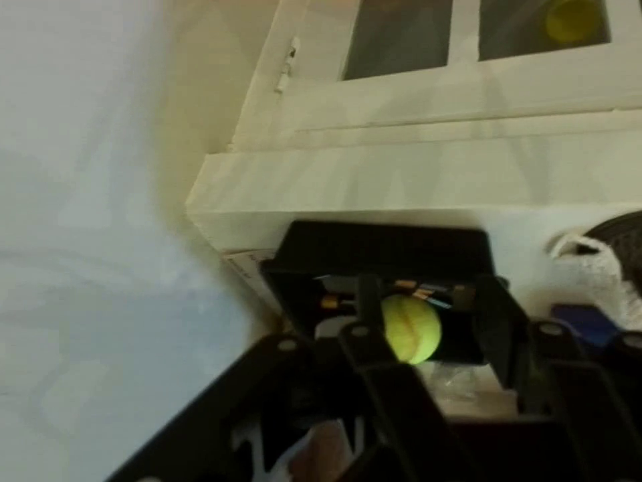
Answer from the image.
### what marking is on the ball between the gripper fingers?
It has a curved seam line running across its fuzzy surface.

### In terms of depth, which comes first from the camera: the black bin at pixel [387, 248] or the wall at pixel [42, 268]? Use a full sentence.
Of the black bin at pixel [387, 248] and the wall at pixel [42, 268], the camera is closer to the wall.

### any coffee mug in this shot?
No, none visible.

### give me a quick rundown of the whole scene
A black gripper is reaching toward a tennis ball by a black bin that holds what look like batteries. A cream-white cabinet or shelf with paned doors sits behind it, with a pale bluish wall-like surface on the left. Off to the right there's a dark round item with some white cord or fabric and a small blue object.

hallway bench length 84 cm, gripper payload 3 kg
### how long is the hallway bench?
The hallway bench is 84 cm long.

